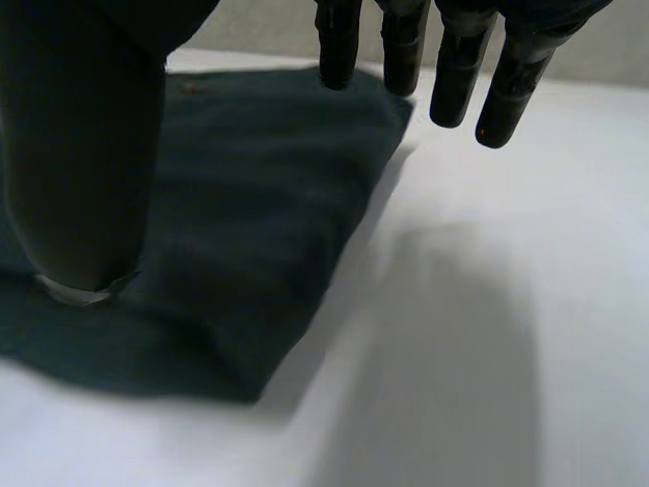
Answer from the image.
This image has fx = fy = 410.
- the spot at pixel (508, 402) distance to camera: 0.14 metres
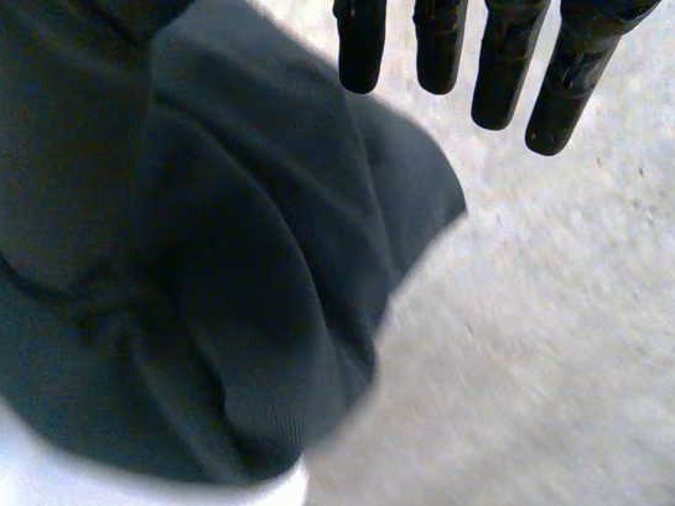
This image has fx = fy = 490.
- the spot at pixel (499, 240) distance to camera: 0.60 metres
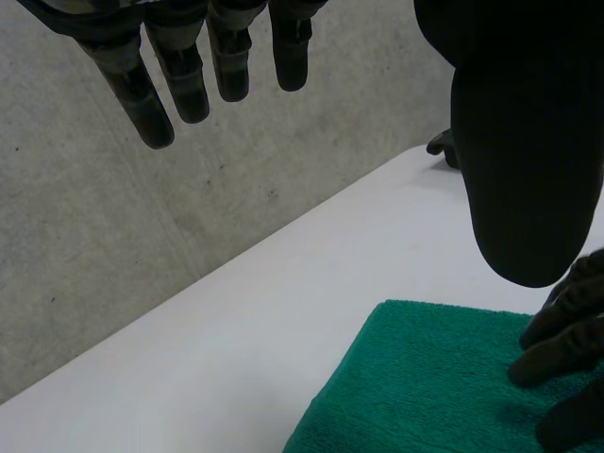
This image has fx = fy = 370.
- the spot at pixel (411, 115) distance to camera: 0.98 metres
